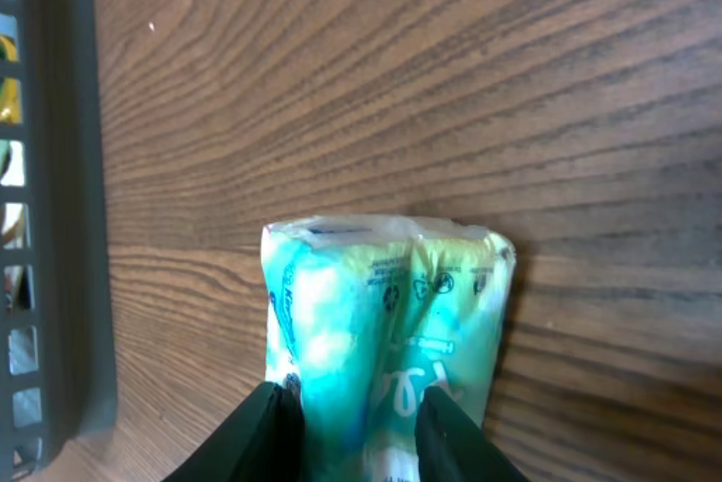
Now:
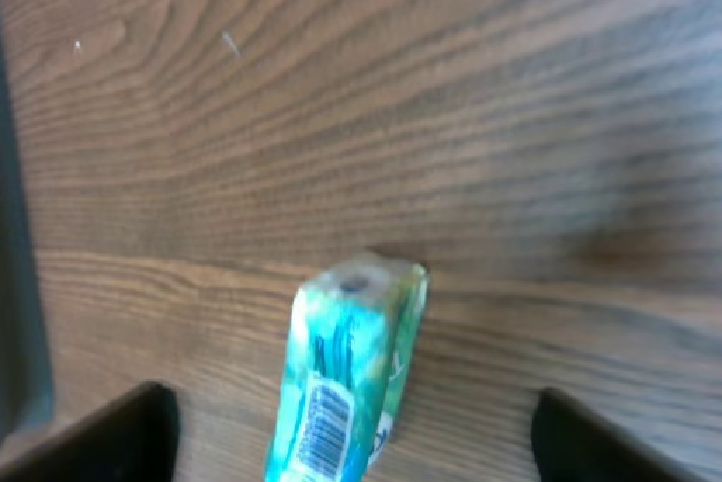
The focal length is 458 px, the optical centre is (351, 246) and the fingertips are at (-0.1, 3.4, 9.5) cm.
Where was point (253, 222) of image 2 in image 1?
[309, 199]
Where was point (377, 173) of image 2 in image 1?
[466, 114]
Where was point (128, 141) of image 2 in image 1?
[190, 119]
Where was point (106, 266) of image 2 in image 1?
[164, 262]
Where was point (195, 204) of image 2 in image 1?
[249, 183]
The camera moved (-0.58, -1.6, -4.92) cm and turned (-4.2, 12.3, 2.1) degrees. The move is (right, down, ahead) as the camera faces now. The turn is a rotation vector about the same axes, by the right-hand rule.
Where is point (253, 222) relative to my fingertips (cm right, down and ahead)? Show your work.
Same point in image 1: (309, 199)
Lens distortion: small
Without the rotation = (309, 199) rotated by (4.2, -12.3, -2.1) degrees = (203, 165)
Shift in y = 165 - 222 = -57 px
Pixels from centre = 165 - 246 = -81 px
Depth = (focal length * move down - pixels from centre * move ahead) / shift = (458 * (-1.6) - (-81) * (-4.92)) / (-57) = (-732.8 - 398.52) / (-57) = -1131.32 / (-57) = 19.8 cm
Right of the camera = (x - centre x) * depth / focal length = (253 - 351) * 19.8 / 458 = -4.2 cm
Down from the camera = (y - centre y) * depth / focal length = (222 - 246) * 19.8 / 458 = -1.0 cm
From the fingertips = (right, down, depth) - fingertips = (-4.2, -1.0, 19.8) - (-0.1, 3.4, 9.5) = (-4.1, -4.4, 10.3) cm
Between the fingers? no
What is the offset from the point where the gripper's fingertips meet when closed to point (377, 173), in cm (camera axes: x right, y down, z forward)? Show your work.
Same point in image 1: (466, 114)
Lens distortion: small
Without the rotation = (466, 114) rotated by (4.2, -12.3, -2.1) degrees = (361, 79)
Shift in y = 79 - 173 = -94 px
Pixels from centre = 79 - 246 = -167 px
Depth = (focal length * move down - pixels from centre * move ahead) / shift = (458 * (-1.6) - (-167) * (-4.92)) / (-94) = (-732.8 - 821.64) / (-94) = -1554.44 / (-94) = 16.5 cm
Right of the camera = (x - centre x) * depth / focal length = (377 - 351) * 16.5 / 458 = 0.9 cm
Down from the camera = (y - centre y) * depth / focal length = (173 - 246) * 16.5 / 458 = -2.6 cm
From the fingertips = (right, down, depth) - fingertips = (0.9, -2.6, 16.5) - (-0.1, 3.4, 9.5) = (1.0, -6.0, 7.0) cm
Between the fingers? no
